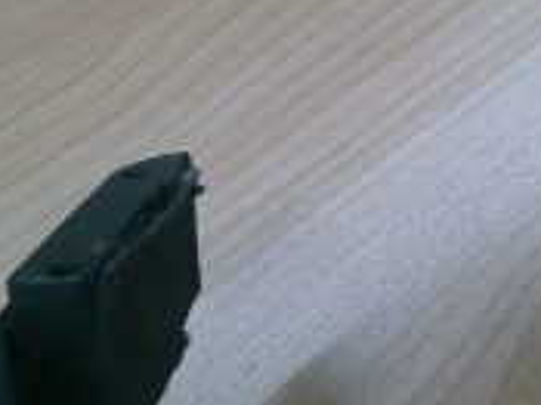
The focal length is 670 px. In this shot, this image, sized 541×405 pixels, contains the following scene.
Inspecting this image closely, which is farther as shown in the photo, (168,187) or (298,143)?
(298,143)

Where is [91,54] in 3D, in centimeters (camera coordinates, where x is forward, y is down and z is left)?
(18.2, -4.0, 4.7)

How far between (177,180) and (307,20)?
89 millimetres

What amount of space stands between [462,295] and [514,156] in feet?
0.11

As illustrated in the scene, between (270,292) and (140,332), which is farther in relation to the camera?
(270,292)

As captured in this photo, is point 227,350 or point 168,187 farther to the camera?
point 227,350

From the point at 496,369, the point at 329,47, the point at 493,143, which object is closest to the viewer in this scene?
the point at 496,369

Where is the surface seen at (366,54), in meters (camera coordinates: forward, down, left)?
(0.159, -0.036, -0.023)

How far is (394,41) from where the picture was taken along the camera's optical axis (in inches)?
6.23

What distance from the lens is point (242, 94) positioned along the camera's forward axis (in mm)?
162

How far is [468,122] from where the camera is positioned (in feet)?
0.47

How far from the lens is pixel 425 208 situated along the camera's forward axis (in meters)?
0.14

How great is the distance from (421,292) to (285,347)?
28 mm

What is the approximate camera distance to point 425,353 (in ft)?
0.40

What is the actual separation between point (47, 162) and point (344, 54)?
0.08 meters

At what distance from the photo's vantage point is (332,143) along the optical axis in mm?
149

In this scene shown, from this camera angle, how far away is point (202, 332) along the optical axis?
13.5 cm

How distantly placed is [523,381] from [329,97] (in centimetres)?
7.6

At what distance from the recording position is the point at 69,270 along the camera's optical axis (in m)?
0.07

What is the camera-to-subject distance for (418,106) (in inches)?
5.80

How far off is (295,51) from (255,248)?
5.3cm

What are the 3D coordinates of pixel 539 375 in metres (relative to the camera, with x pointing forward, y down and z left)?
(0.114, 0.030, -0.047)

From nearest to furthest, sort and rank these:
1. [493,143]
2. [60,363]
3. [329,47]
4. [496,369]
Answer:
1. [60,363]
2. [496,369]
3. [493,143]
4. [329,47]
